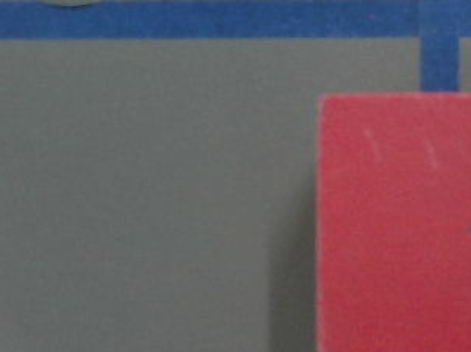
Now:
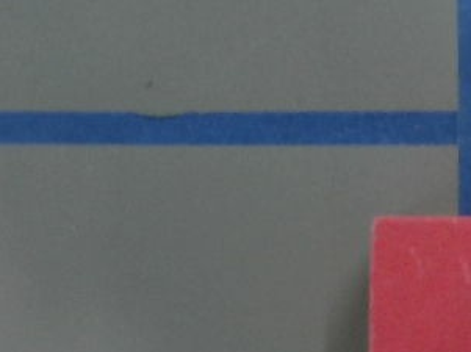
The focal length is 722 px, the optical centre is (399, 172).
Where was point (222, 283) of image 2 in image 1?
[149, 199]
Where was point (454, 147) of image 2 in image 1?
[415, 40]
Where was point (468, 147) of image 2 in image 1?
[432, 40]
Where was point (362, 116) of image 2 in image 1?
[309, 5]
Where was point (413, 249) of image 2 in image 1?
[370, 130]
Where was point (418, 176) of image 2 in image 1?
[375, 72]
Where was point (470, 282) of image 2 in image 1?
[437, 168]
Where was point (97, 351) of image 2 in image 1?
[3, 279]
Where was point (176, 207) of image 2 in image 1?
[93, 111]
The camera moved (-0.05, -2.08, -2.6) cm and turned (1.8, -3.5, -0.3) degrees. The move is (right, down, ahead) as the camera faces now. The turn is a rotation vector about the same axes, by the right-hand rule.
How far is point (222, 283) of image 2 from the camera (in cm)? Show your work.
Same point in image 1: (149, 199)
Lens distortion: small
Without the rotation = (149, 199) rotated by (-1.8, 3.5, 0.3) degrees = (197, 220)
Shift in y = 220 - 283 = -63 px
Pixels from centre = 220 - 172 = 48 px
Depth = (focal length · move down - pixels from centre · move ahead) / shift = (722 · (-2.08) - 48 · (-2.6)) / (-63) = (-1501.76 - (-124.8)) / (-63) = -1376.96 / (-63) = 21.9 cm
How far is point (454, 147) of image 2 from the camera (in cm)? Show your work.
Same point in image 1: (415, 40)
Lens distortion: small
Without the rotation = (415, 40) rotated by (-1.8, 3.5, 0.3) degrees = (460, 63)
Shift in y = 63 - 147 = -84 px
Pixels from centre = 63 - 172 = -109 px
Depth = (focal length · move down - pixels from centre · move ahead) / shift = (722 · (-2.08) - (-109) · (-2.6)) / (-84) = (-1501.76 - 283.4) / (-84) = -1785.16 / (-84) = 21.3 cm
